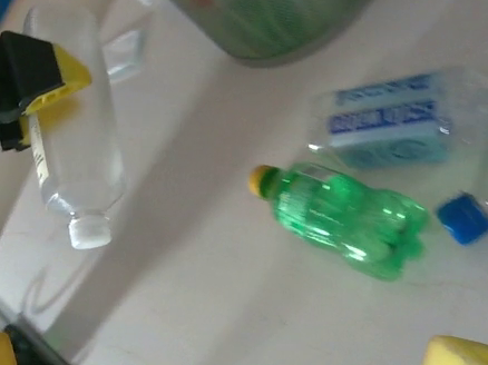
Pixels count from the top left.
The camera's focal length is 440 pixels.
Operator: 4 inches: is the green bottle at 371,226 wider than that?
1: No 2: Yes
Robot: 1
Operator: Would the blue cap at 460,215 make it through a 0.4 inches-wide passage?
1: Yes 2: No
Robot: 2
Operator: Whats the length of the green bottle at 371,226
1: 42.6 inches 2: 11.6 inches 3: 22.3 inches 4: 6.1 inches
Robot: 4
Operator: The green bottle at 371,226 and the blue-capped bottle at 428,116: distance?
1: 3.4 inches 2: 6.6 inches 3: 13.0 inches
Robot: 1
